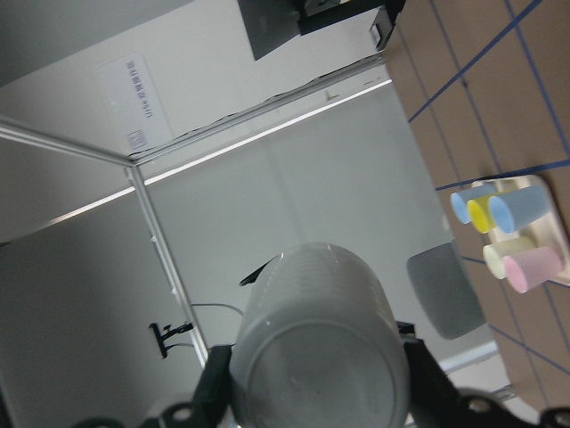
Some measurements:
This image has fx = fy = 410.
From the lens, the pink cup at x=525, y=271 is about 31in away.
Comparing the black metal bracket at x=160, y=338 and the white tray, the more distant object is the black metal bracket.
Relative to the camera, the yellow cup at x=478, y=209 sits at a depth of 34in.
